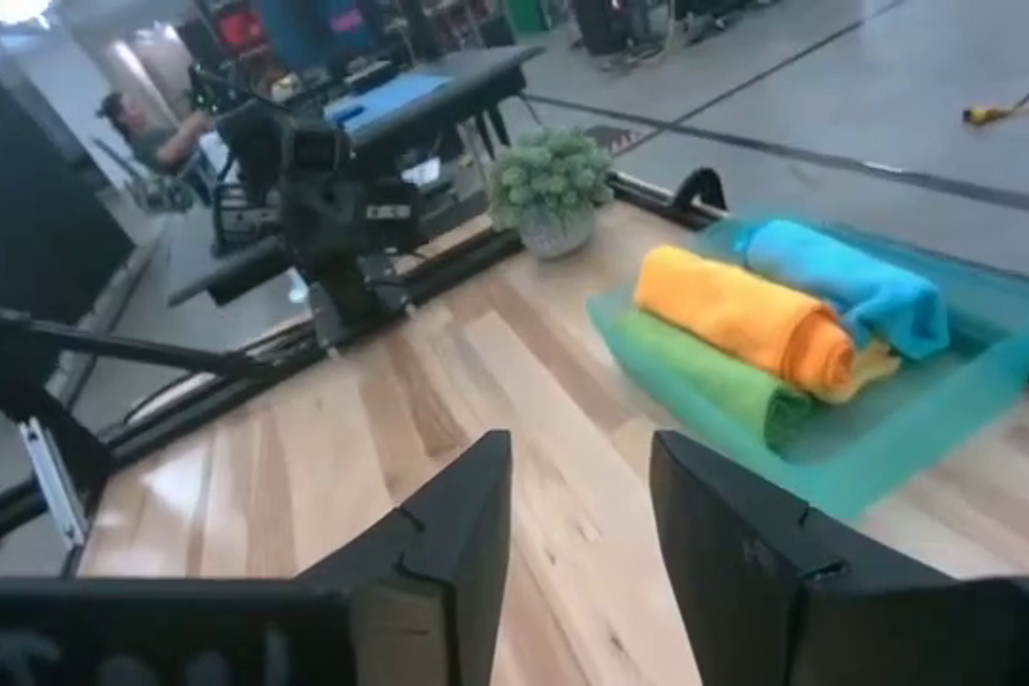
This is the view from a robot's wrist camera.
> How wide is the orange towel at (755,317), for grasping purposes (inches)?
2.2
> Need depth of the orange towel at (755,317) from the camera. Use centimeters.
41.5
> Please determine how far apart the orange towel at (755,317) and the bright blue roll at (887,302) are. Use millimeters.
81
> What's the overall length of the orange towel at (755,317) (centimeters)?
17.2
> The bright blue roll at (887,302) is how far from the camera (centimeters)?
39.6
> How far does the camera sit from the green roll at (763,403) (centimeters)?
37.9
